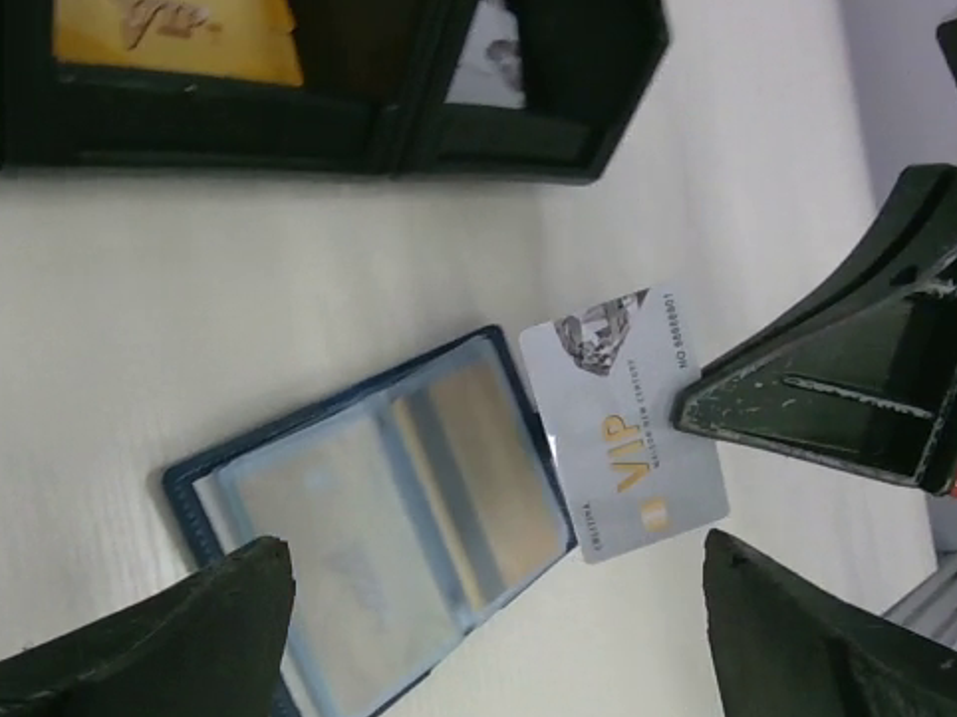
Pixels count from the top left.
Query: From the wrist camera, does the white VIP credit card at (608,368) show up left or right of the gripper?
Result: right
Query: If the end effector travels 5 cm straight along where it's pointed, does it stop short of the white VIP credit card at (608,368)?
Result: yes
